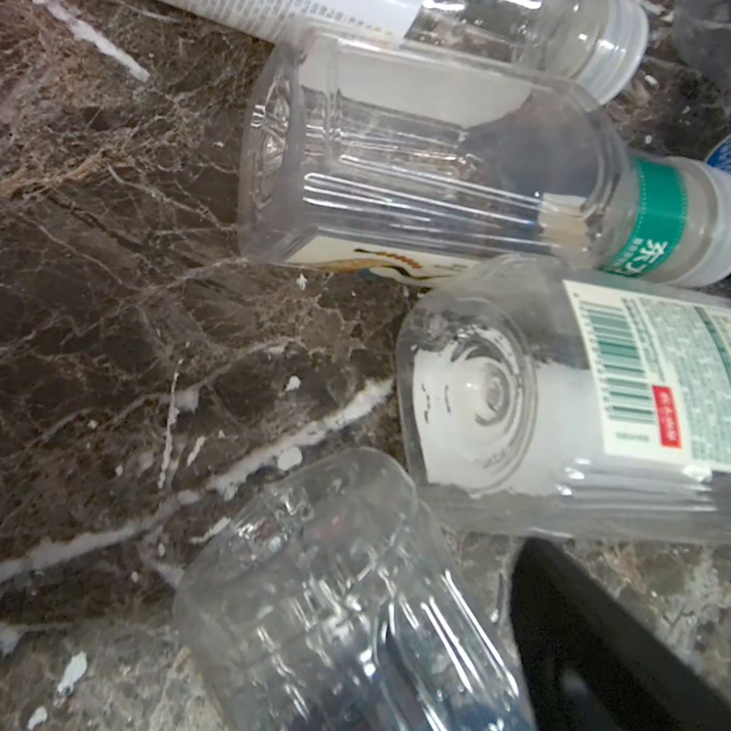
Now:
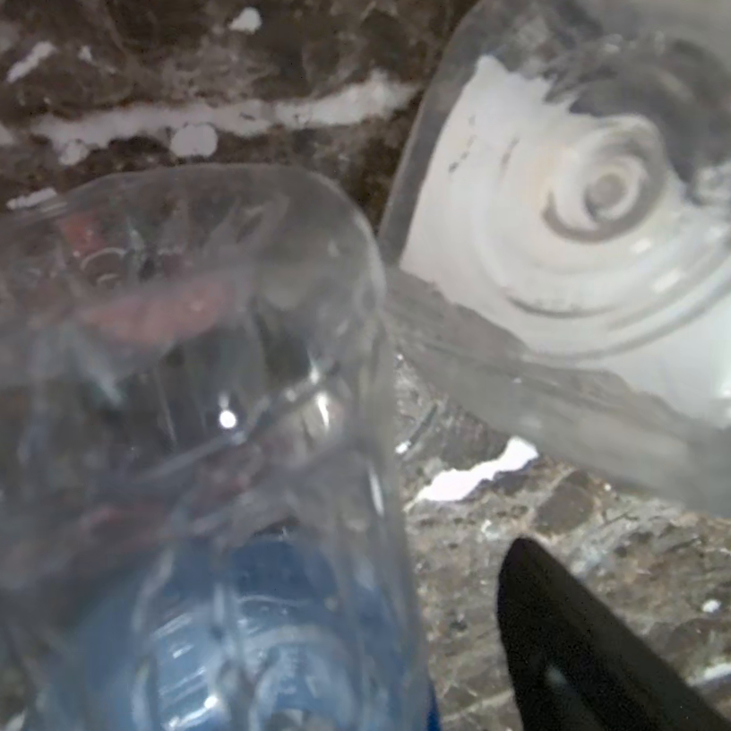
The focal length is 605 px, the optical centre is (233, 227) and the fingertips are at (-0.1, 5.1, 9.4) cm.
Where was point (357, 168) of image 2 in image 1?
[381, 436]
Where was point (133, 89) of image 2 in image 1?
[249, 443]
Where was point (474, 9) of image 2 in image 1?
[401, 329]
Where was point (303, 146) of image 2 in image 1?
[347, 436]
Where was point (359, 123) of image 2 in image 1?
[371, 411]
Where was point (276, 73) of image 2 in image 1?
[317, 403]
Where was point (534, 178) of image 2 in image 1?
[463, 403]
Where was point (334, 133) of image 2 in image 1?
[360, 422]
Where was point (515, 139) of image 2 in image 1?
[446, 387]
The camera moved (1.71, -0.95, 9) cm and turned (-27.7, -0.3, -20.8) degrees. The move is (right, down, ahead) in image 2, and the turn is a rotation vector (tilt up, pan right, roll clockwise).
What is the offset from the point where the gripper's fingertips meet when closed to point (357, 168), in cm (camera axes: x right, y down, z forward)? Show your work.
In image 1: (381, 436)
Lens distortion: small, but non-square pixels can throw off triangulation
Depth ≈ 11.4 cm
Right of the camera = (x − centre x) × depth / focal length = (357 − 233) × 11.4 / 605 = 2.3 cm
Down from the camera = (y − centre y) × depth / focal length = (168 − 227) × 11.4 / 605 = -1.1 cm
From the fingertips = (right, down, depth) − fingertips = (2.3, -1.1, 11.4) − (-0.1, 5.1, 9.4) = (2.4, -6.2, 2.0) cm
Between the fingers? no
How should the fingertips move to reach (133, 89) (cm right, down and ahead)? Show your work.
In image 1: (249, 443)
Lens distortion: small, but non-square pixels can throw off triangulation
Depth ≈ 10.1 cm
Right of the camera = (x − centre x) × depth / focal length = (133 − 233) × 10.1 / 605 = -1.7 cm
Down from the camera = (y − centre y) × depth / focal length = (89 − 227) × 10.1 / 605 = -2.3 cm
From the fingertips = (right, down, depth) − fingertips = (-1.7, -2.3, 10.1) − (-0.1, 5.1, 9.4) = (-1.6, -7.4, 0.7) cm
Between the fingers? no
